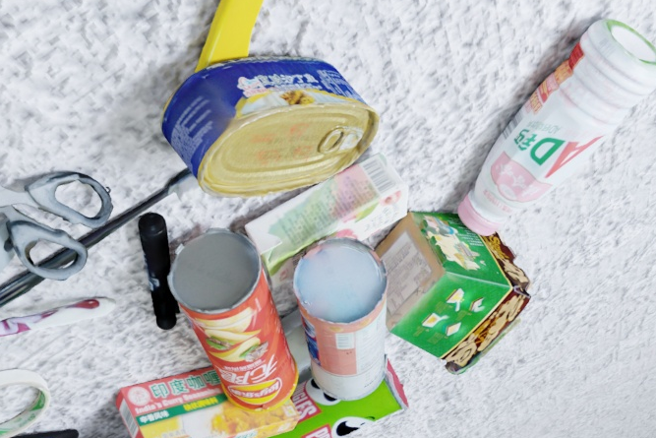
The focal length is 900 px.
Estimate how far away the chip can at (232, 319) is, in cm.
73.5
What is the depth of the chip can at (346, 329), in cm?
74.7
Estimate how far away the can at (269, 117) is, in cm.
55.9
